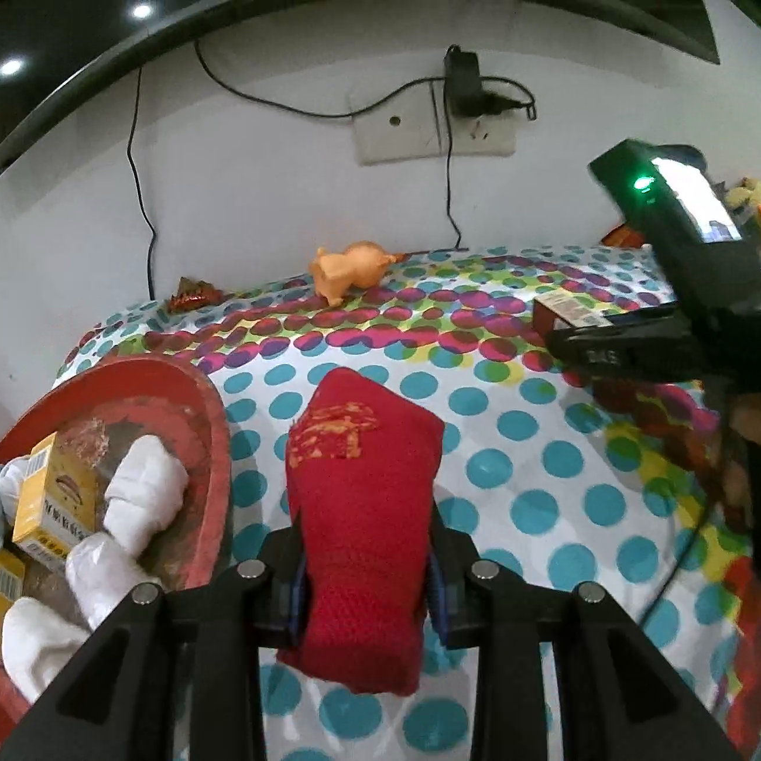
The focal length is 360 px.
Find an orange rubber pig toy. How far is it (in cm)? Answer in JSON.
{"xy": [361, 265], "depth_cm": 30.7}
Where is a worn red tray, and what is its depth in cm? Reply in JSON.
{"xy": [179, 408], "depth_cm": 25.1}
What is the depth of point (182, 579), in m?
0.15
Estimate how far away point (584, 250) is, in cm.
35.4
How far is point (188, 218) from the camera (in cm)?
33.7
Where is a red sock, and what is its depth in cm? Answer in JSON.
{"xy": [364, 450], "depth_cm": 9.9}
